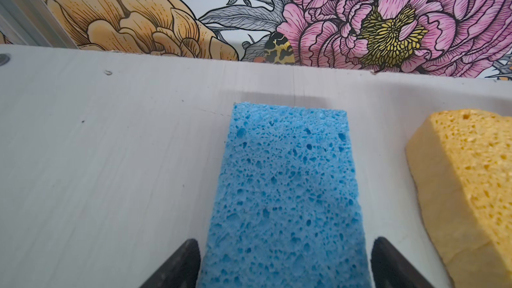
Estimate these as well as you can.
**Question:** Which way do we move the orange sponges to line it up with the gripper, right or left in the photo?
**Answer:** left

**Question:** Against the blue sponge, is the orange sponges positioned right or left in this shot?
**Answer:** right

**Question:** Which vertical direction in the image leads the gripper toward the orange sponges?
**Answer:** up

